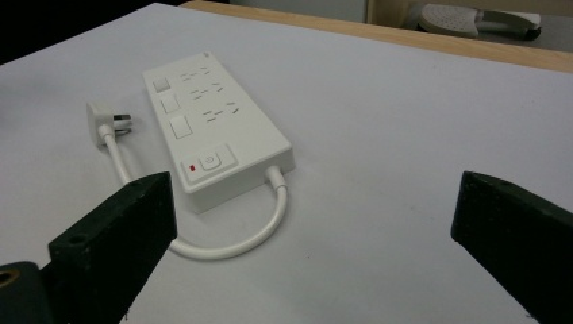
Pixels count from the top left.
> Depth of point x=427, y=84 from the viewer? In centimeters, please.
Approx. 31 centimeters.
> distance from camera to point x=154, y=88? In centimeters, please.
Approx. 31 centimeters.
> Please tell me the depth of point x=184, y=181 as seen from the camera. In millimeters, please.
Approx. 209 millimeters.
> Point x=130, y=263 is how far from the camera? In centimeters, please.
Approx. 7 centimeters.
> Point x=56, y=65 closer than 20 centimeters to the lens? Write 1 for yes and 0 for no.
0
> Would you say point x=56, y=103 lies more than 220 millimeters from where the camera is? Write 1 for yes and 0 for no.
1
